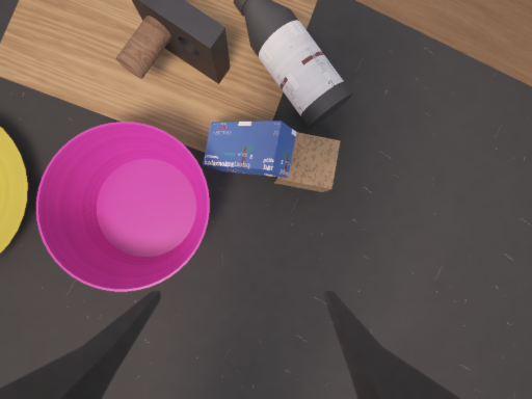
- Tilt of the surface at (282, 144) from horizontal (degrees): 54
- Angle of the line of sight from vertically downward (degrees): 4
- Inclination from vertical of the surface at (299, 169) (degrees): 90
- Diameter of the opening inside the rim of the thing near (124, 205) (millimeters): 143
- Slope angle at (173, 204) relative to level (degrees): 0
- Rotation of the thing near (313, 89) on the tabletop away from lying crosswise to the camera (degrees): 54
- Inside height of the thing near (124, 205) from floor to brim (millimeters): 63
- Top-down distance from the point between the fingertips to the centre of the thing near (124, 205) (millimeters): 114
